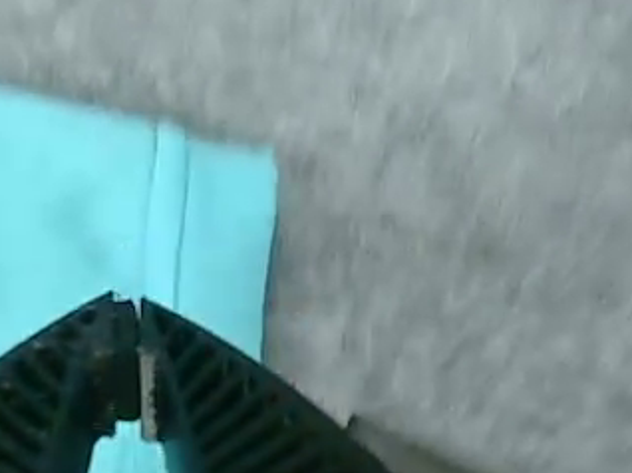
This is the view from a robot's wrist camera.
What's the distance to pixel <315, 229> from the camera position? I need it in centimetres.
approximately 20.6cm
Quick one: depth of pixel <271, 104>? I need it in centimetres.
approximately 20.0cm
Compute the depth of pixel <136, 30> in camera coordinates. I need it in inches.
approximately 7.5in
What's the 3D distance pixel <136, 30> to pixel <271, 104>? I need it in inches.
approximately 1.3in
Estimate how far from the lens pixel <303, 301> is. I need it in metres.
approximately 0.206m
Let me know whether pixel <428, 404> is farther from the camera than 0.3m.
no
